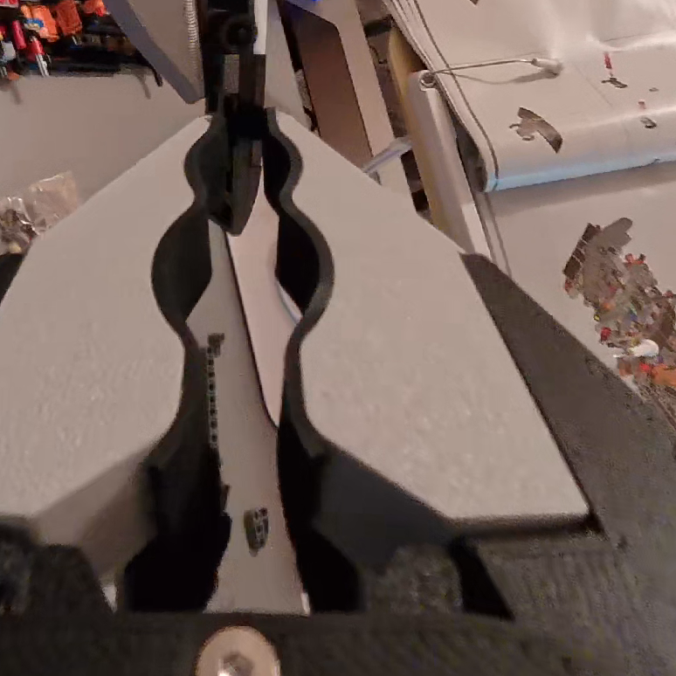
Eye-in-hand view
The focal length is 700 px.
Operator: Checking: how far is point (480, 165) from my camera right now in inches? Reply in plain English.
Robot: Along the camera's viewing axis, point (480, 165) is 18.0 in out.
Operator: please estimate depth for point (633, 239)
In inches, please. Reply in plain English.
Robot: Judging by eye, point (633, 239) is 18.8 in from the camera.
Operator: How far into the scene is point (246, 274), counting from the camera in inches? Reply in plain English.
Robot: The photo places point (246, 274) at a depth of 21.1 in.
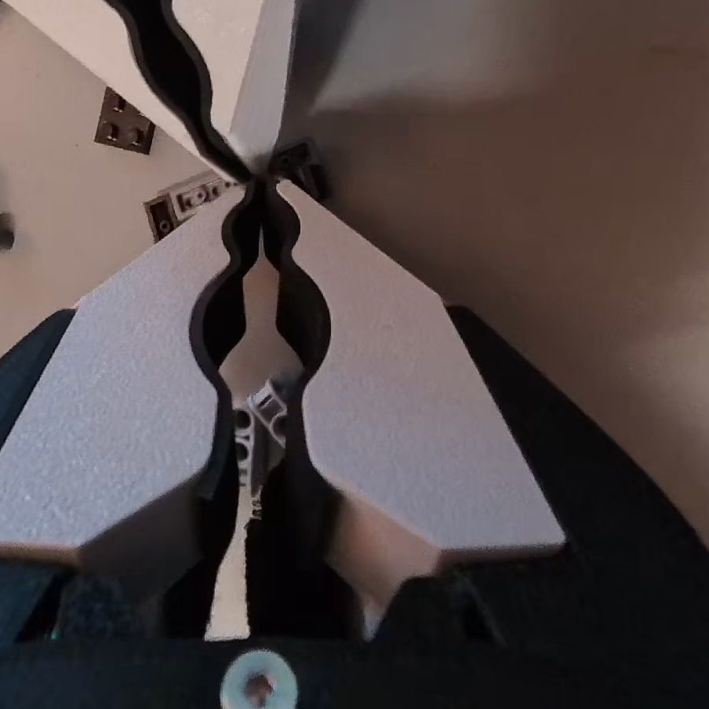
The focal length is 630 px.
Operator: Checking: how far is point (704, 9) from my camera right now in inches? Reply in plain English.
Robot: Along the camera's viewing axis, point (704, 9) is 5.3 in out.
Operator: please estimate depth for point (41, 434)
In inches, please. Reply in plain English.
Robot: Judging by eye, point (41, 434) is 2.9 in from the camera.
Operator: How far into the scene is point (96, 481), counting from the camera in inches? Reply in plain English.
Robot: The photo places point (96, 481) at a depth of 2.7 in.
